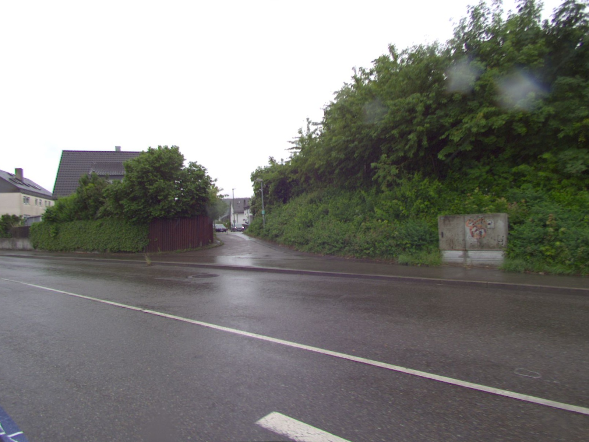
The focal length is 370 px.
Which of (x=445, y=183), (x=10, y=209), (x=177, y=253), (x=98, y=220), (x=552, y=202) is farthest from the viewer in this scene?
(x=10, y=209)

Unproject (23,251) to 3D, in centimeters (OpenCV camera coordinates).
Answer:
(-2021, 219, 2642)

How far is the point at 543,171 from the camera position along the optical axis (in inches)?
504

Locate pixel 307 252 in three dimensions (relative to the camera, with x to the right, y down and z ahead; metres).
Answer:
(0.56, 1.34, 16.34)

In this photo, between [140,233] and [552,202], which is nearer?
[552,202]

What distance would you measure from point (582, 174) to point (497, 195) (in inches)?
93.6

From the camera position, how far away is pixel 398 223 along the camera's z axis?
13844mm

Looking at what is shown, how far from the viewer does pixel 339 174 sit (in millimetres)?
18768

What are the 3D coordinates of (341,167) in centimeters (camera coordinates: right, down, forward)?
(211, -236, 1671)

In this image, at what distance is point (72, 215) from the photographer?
21.7m

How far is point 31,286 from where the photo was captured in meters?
9.88

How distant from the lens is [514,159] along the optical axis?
44.6 ft

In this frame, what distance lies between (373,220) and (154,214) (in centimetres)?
1067

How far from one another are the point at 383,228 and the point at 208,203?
10.5 metres

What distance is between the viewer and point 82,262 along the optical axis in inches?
687

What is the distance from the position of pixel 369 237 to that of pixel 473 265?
363 centimetres

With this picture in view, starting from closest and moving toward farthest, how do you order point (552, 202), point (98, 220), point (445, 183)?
point (552, 202)
point (445, 183)
point (98, 220)

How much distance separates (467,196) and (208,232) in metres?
13.2

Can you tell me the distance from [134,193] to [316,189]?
1044 centimetres

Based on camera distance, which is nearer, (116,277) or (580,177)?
(580,177)

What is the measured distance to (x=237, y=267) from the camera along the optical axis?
500 inches

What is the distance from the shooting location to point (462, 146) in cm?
1319
